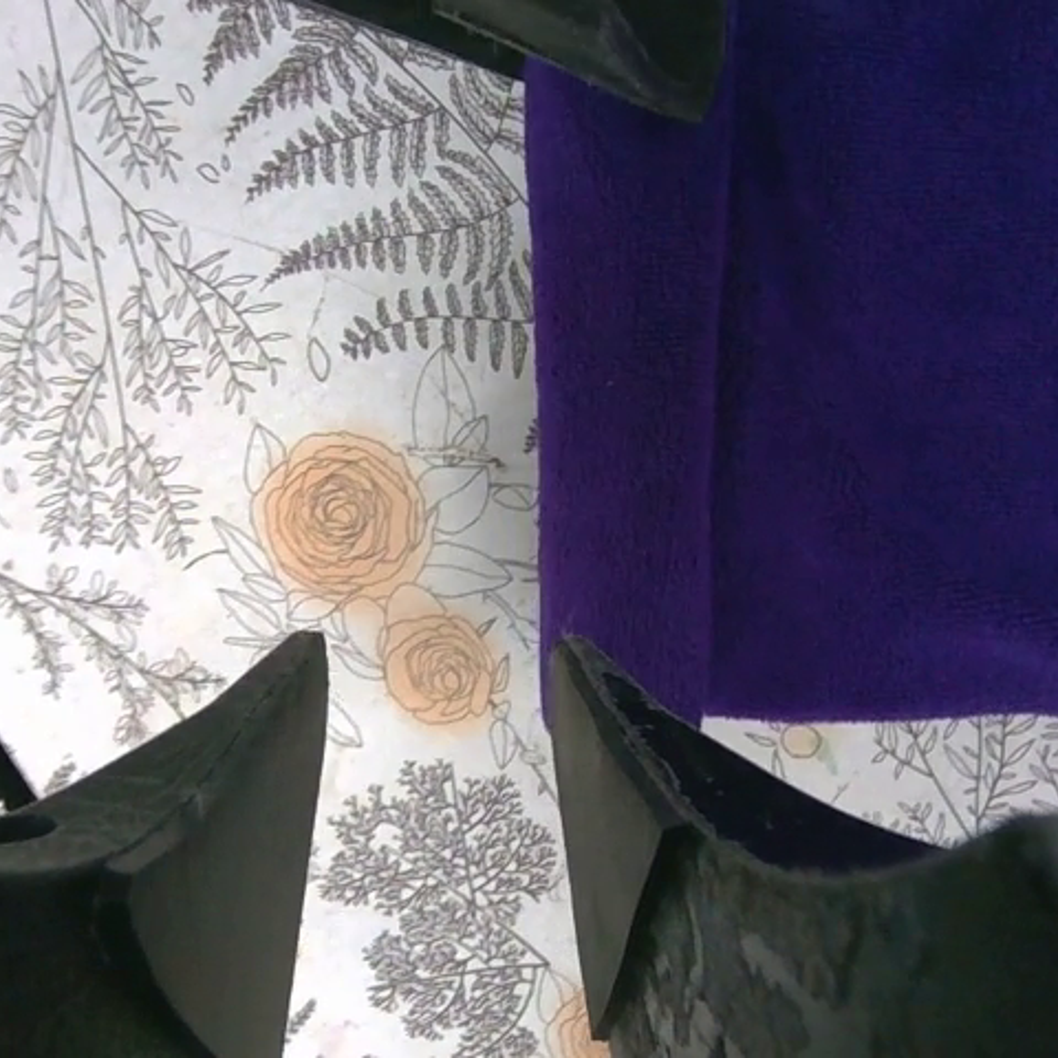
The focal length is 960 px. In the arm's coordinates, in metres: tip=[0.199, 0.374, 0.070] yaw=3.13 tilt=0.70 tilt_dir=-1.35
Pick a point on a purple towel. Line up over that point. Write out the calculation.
Purple towel: pixel (955, 298)
Going straight down, the gripper lands at: (495, 558)
Offset right in the image ~ 0.085 m
Offset up in the image ~ 0.056 m
Image right, in the arm's axes = (cos(yaw), sin(yaw)) = (cos(3.13), sin(3.13)) = (-1.000, 0.012)
Image up, in the arm's axes = (-sin(yaw), cos(yaw)) = (-0.012, -1.000)
Move = offset right * image right + offset up * image up = 0.085 * (-1.000, 0.012) + 0.056 * (-0.012, -1.000) = (-0.086, -0.055) m
Goal = tip + move = (0.199, 0.374) + (-0.086, -0.055) = (0.113, 0.319) m
Distance to move = sqrt((-0.086)**2 + (-0.055)**2) = 0.102 m
Already lined up (within 0.02 m)? 0.102 >= 0.02, so no
